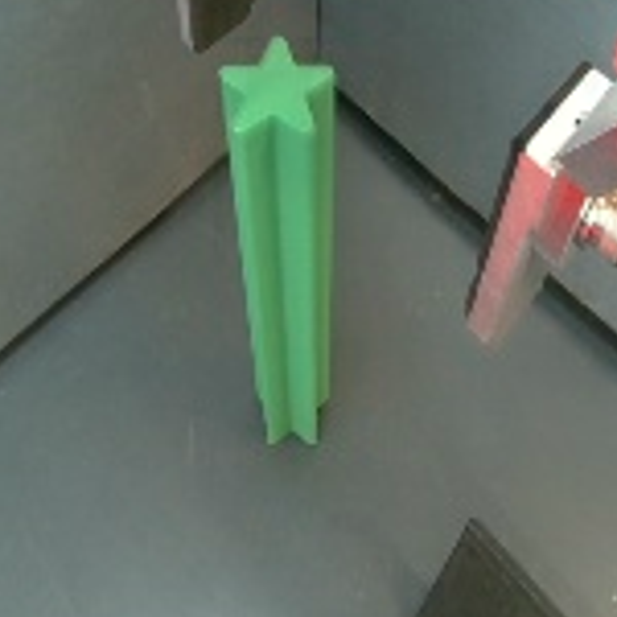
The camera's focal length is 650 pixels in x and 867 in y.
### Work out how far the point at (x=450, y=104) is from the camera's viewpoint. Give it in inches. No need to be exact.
14 inches.

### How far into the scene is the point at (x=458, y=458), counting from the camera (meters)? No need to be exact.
0.30 meters.

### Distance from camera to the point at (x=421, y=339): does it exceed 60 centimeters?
No.

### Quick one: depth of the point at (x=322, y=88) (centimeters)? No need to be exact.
19 centimeters.

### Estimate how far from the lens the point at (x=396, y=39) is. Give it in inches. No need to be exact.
15 inches.

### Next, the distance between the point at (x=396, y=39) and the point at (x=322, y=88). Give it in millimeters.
203 millimeters.

